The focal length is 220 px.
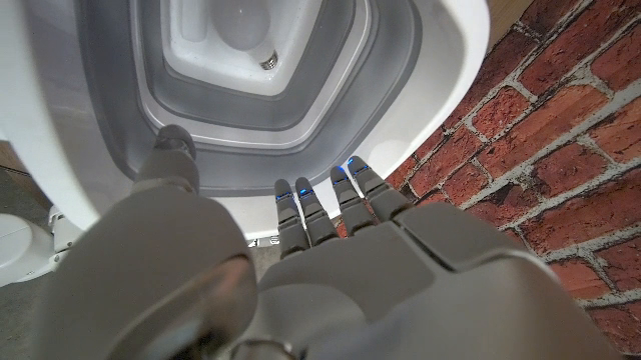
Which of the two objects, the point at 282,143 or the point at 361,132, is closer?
the point at 361,132

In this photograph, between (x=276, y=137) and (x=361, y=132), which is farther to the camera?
(x=276, y=137)

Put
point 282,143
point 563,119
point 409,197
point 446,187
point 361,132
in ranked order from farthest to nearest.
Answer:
point 409,197
point 446,187
point 563,119
point 282,143
point 361,132

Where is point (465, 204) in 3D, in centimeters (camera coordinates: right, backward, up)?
(33.5, -49.8, -3.7)

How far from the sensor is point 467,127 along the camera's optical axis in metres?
0.47

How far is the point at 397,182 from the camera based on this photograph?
64.0 centimetres

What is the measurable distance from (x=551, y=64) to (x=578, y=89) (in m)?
0.05

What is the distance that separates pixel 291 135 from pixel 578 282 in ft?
1.61

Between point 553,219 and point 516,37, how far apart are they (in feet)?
0.97

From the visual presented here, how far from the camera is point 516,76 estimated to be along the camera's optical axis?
398mm

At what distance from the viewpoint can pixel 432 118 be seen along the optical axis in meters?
0.18

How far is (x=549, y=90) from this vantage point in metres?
0.36

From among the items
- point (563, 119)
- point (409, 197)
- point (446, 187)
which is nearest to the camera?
point (563, 119)

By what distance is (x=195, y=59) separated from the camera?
9.96 inches

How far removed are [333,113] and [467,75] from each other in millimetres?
145

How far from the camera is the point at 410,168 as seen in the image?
1.971 ft

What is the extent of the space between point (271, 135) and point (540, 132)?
44.7 cm

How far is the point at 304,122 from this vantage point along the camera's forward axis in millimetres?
285

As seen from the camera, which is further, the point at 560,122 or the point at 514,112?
the point at 514,112

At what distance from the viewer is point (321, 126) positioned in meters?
0.27

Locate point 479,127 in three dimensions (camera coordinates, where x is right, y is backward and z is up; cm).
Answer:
(33.3, -45.3, 11.0)

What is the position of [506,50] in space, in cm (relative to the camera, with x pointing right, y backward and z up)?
(34.6, -40.4, 22.7)

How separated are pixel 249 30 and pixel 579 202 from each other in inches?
20.74
